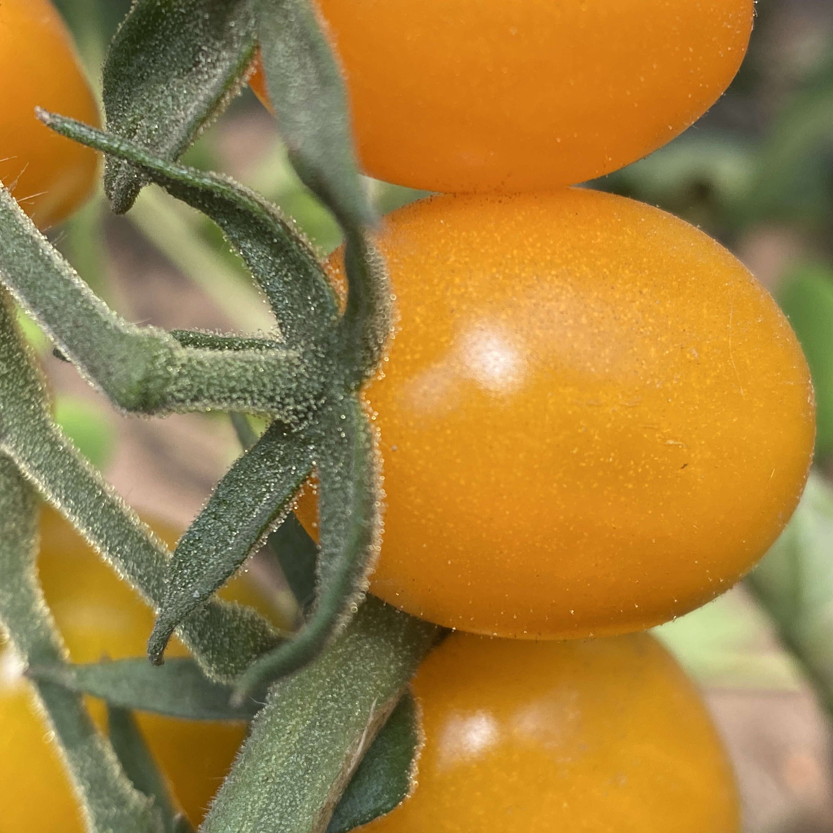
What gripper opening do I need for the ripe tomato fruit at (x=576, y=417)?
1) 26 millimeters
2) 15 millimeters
1
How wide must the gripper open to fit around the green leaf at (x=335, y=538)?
3 millimeters
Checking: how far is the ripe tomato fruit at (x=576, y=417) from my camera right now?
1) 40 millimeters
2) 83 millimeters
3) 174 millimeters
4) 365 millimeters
2
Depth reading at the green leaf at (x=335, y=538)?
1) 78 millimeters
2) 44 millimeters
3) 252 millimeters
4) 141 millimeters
1
